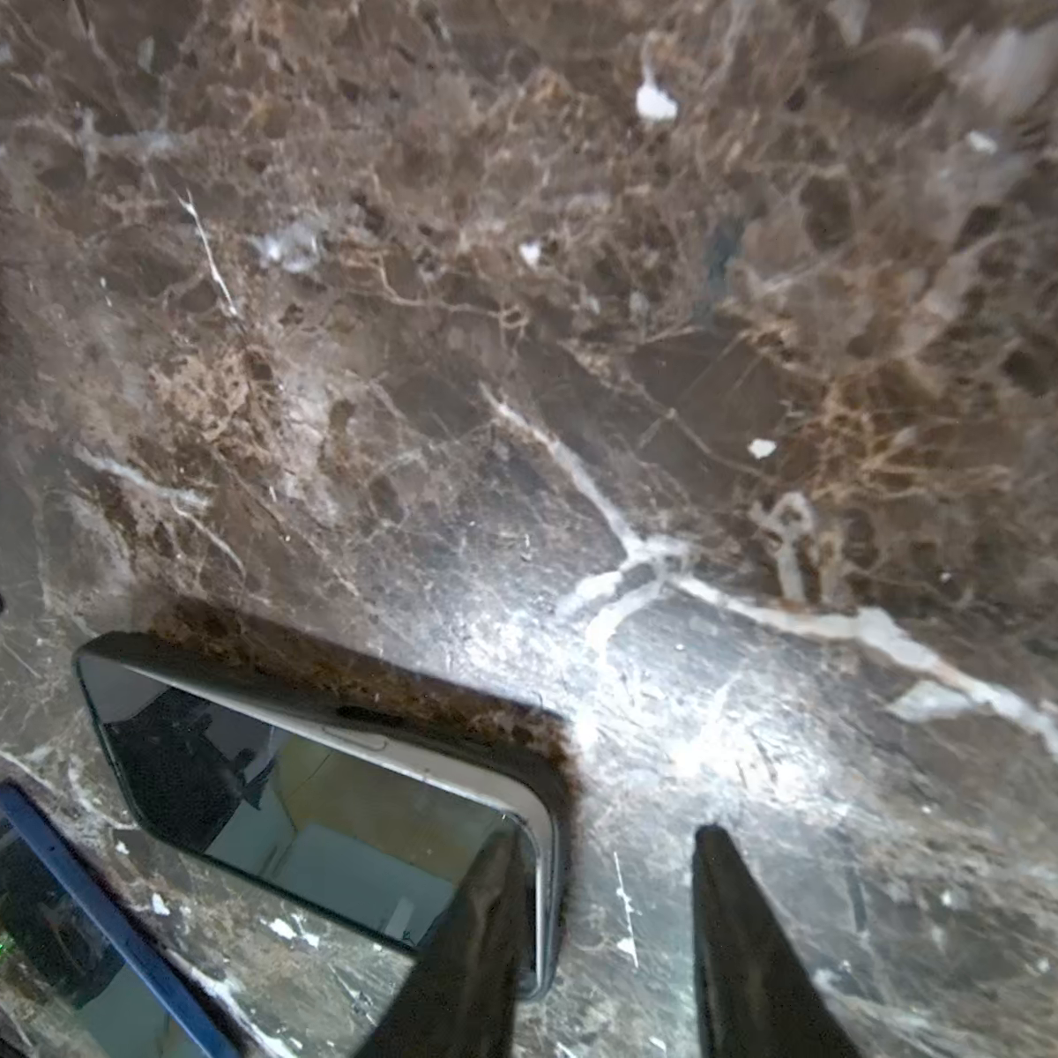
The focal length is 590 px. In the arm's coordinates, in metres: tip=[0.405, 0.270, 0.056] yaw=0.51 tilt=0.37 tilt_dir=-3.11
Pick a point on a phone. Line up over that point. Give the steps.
Phone: pixel (346, 806)
Going straight down, the gripper lands at: (662, 713)
Error right in the image: about -0.086 m
Error up in the image: about -0.040 m
Image right, in the arm's axes = (cos(yaw), sin(yaw)) = (cos(0.51), sin(0.51)) = (0.873, 0.488)
Image up, in the arm's axes = (-sin(yaw), cos(yaw)) = (-0.488, 0.873)
Move = error right * image right + error up * image up = -0.086 * (0.873, 0.488) + (-0.040) * (-0.488, 0.873) = (-0.056, -0.077) m
Goal = tip + move = (0.405, 0.270) + (-0.056, -0.077) = (0.349, 0.193) m
Distance to move = sqrt((-0.056)^2 + (-0.077)^2) = 0.095 m
Already lined up (within 0.02 m)? 0.095 >= 0.02, so no
